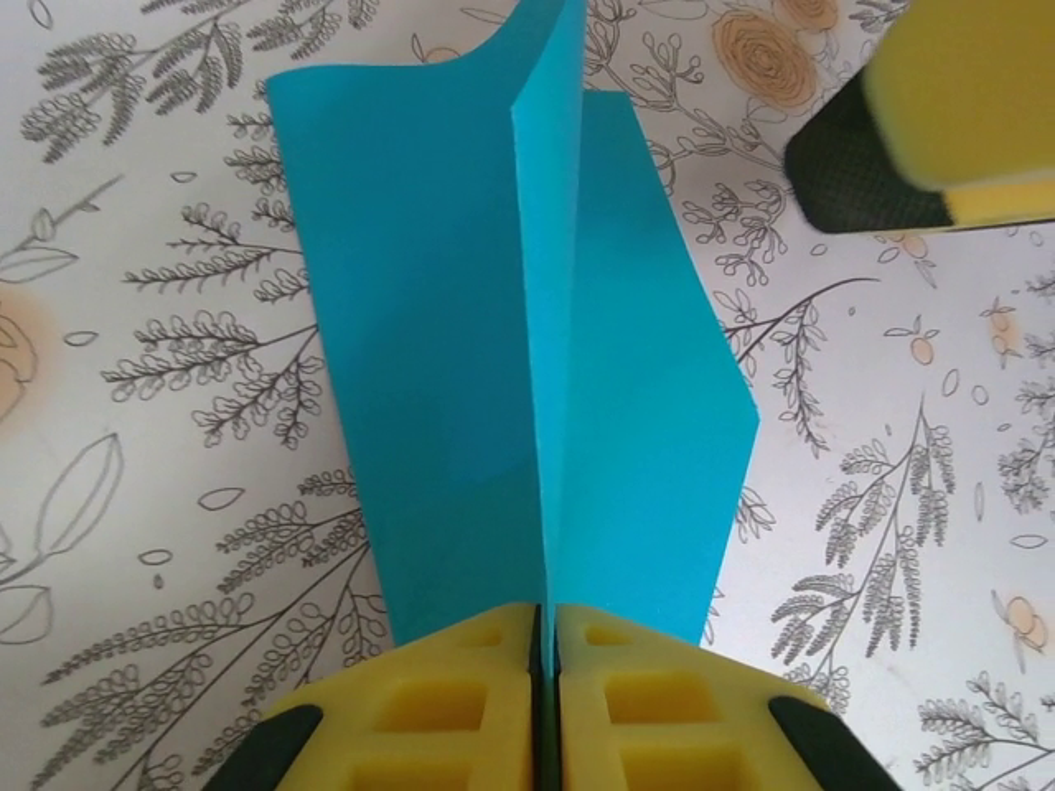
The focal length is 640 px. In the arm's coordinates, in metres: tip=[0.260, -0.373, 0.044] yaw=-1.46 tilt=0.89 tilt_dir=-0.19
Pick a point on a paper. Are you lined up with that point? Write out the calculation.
Paper: pixel (447, 365)
Going straight down, the gripper lands at: (493, 636)
Gap right in the picture ≈ -0.012 m
Gap up in the picture ≈ 0.051 m
Picture right, in the arm's axes = (cos(yaw), sin(yaw)) = (cos(-1.46), sin(-1.46)) = (0.111, -0.994)
Picture up, in the arm's axes = (-sin(yaw), cos(yaw)) = (0.994, 0.111)
Move = gap right · picture right + gap up · picture up = -0.012 · (0.111, -0.994) + 0.051 · (0.994, 0.111) = (0.049, 0.018) m
New position = tip + move = (0.260, -0.373) + (0.049, 0.018) = (0.309, -0.355) m
Length of the move = √(0.049² + 0.018²) = 0.052 m
Lined up (within 0.02 m)? 0.052 ≥ 0.02, so no
